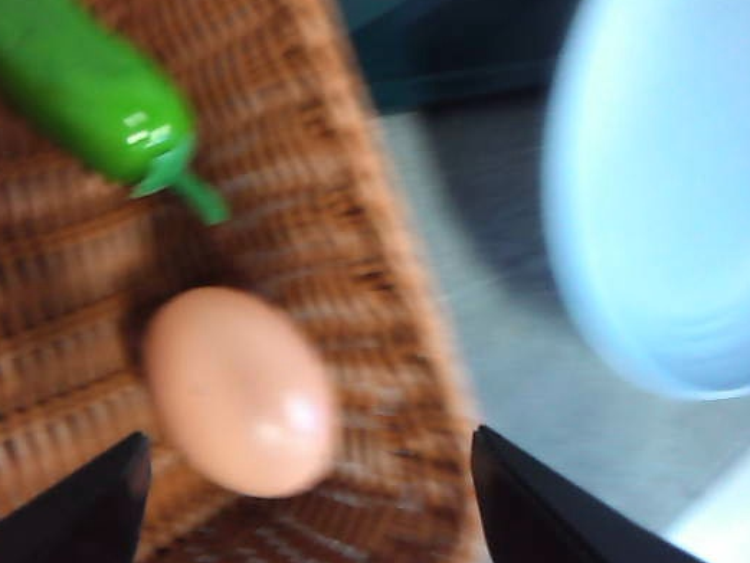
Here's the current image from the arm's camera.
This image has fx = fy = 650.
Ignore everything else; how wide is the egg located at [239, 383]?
1.8 in
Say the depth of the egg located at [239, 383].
6.8 in
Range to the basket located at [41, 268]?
7.1 in
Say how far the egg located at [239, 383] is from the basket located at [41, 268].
2.5 in
